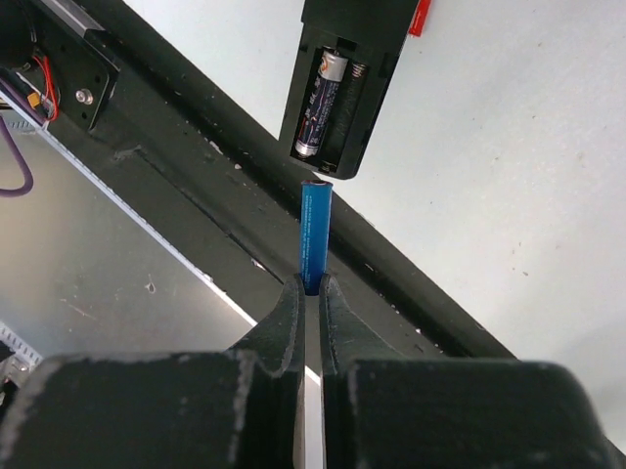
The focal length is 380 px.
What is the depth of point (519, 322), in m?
0.307
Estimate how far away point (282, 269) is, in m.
0.358
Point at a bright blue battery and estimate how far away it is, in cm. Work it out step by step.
Pixel: (314, 237)
Edges: (299, 237), (327, 239)
Apparent span = sqrt((327 - 299)**2 + (239 - 237)**2) = 28 px
Real span ~ 1.1 cm
Distance = focal length * real span / apparent span = 380 * 1.1 / 28 = 14.9 cm
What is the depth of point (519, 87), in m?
0.243
